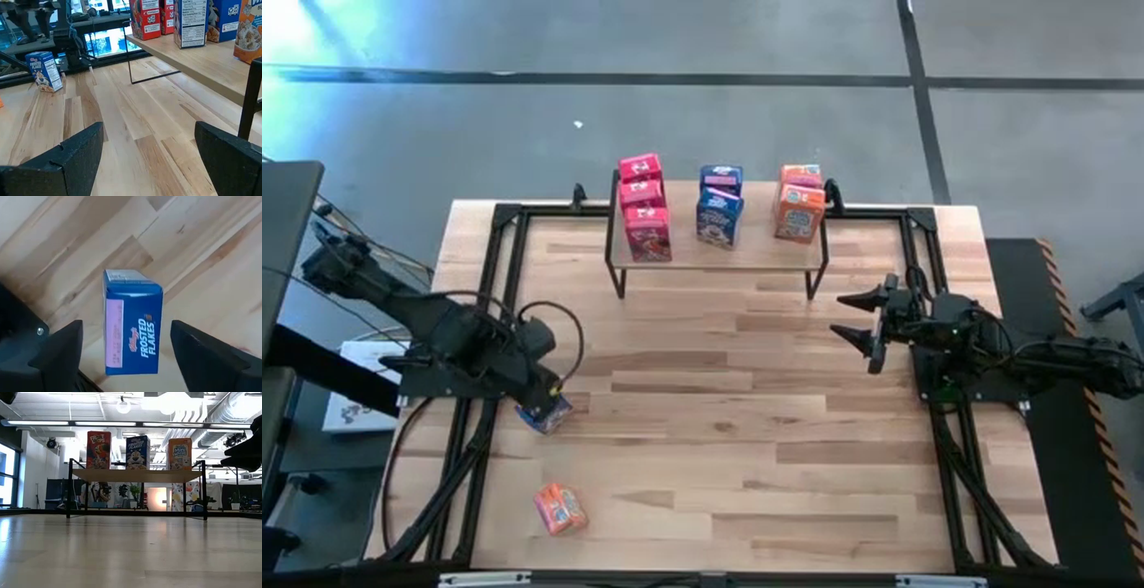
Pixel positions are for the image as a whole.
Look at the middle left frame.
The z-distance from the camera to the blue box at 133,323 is 0.147 meters.
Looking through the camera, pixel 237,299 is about 0.296 meters away.
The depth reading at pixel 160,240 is 0.261 meters.
